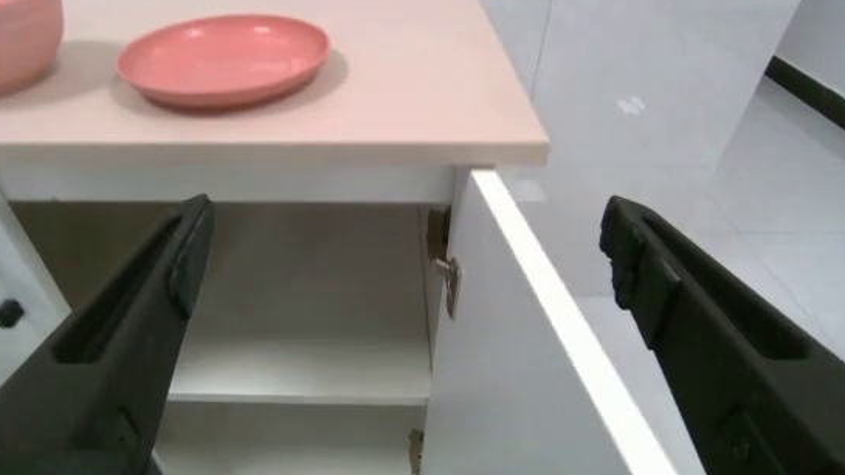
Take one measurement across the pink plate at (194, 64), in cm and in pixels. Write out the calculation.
True size ~ 16.2 cm
Edges: (120, 73), (328, 50)
Size in pixels = sqrt((328 - 120)**2 + (73 - 50)**2) = 209 px
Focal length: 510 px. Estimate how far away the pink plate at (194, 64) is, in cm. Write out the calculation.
Distance from the camera = focal length * true size / size in pixels = 510 * 16.2 / 209 = 39.5 cm
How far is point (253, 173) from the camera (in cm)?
35.0
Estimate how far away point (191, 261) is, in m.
0.11
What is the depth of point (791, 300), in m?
1.17
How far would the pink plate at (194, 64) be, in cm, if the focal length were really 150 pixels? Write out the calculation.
Distance from the camera = focal length * true size / size in pixels = 150 * 16.2 / 209 = 11.6 cm
